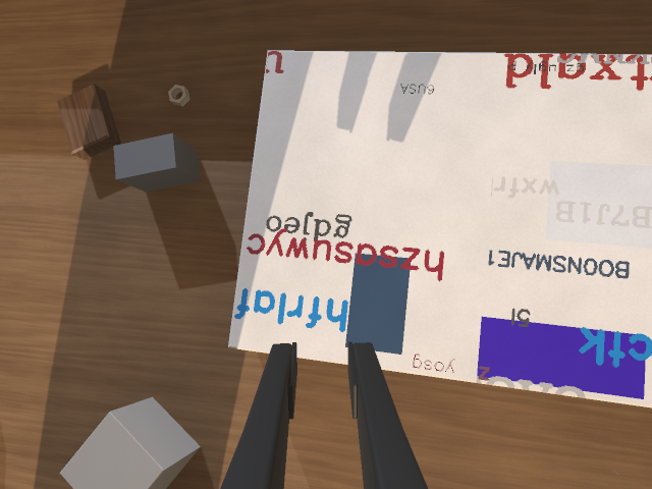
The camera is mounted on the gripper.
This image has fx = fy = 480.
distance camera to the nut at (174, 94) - 265 millimetres
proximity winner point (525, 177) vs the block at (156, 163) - point (525, 177)
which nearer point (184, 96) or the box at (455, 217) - the box at (455, 217)
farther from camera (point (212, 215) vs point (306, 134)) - point (212, 215)
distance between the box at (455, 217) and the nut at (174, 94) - 169 millimetres
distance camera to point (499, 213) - 195 millimetres
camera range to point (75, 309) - 262 millimetres
